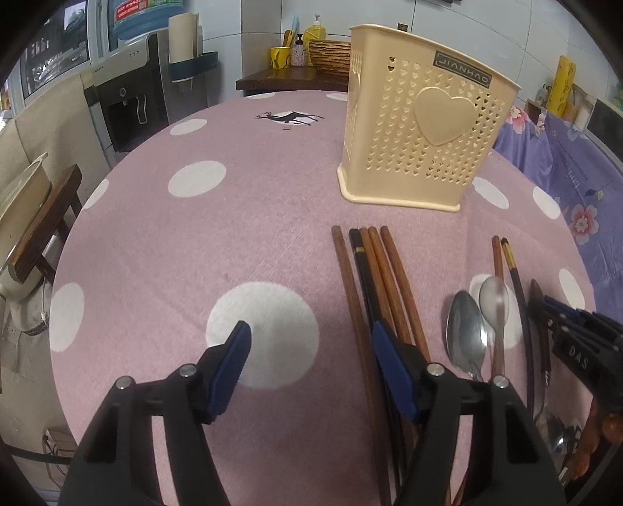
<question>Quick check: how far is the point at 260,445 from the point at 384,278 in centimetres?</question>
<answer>13.3</answer>
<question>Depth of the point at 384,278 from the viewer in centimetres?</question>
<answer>16.2</answer>
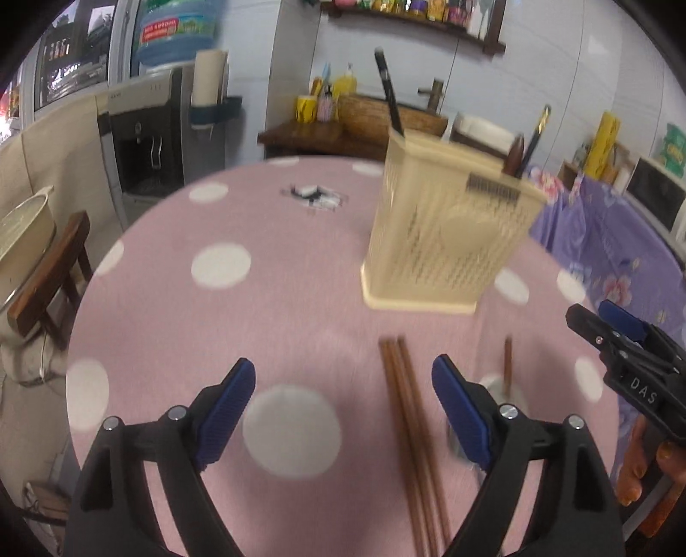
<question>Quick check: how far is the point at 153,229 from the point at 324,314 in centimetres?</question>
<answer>27.7</answer>
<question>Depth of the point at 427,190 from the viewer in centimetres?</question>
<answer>16.6</answer>
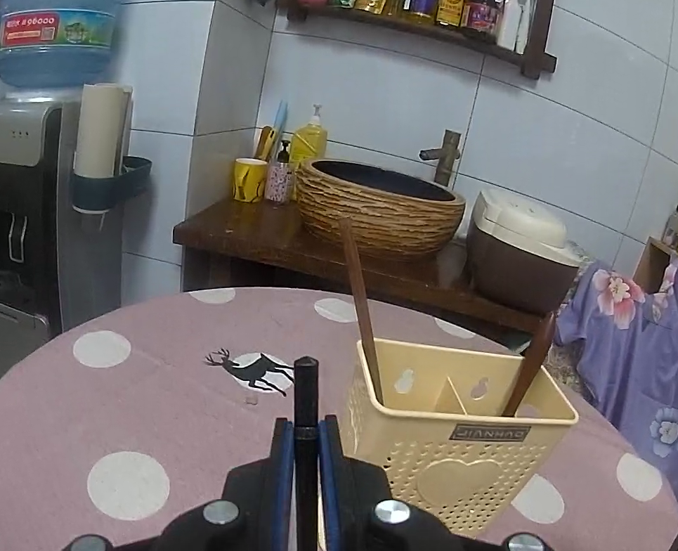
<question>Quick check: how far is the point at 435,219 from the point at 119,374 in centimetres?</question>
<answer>65.9</answer>
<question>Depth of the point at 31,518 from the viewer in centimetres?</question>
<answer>22.1</answer>
